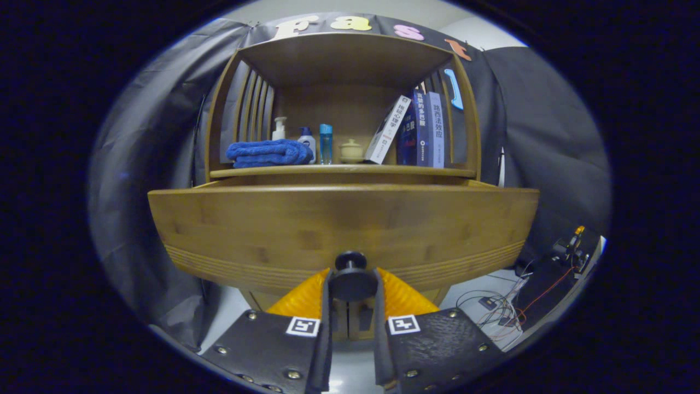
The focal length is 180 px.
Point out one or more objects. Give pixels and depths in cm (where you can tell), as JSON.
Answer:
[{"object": "cabinet", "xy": [339, 54]}, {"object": "knob", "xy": [351, 280], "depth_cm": 11.7}]

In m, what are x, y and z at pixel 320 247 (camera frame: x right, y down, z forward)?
(-0.028, 0.042, 0.147)

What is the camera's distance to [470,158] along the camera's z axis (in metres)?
0.316

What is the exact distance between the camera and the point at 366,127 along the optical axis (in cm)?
60.0

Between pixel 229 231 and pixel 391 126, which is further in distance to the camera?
pixel 391 126

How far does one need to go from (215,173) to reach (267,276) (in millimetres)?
251

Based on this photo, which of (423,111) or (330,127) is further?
(330,127)

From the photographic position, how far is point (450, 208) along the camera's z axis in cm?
14.3

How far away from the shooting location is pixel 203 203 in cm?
13.1

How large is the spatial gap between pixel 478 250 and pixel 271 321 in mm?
198

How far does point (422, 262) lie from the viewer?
0.504ft

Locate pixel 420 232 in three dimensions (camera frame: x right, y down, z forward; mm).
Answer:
(58, 28, 146)

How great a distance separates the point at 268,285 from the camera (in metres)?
0.153

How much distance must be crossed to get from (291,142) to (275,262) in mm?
272

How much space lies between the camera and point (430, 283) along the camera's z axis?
159mm

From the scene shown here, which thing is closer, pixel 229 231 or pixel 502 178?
pixel 229 231

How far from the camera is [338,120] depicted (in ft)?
1.915

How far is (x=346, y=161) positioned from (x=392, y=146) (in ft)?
0.670
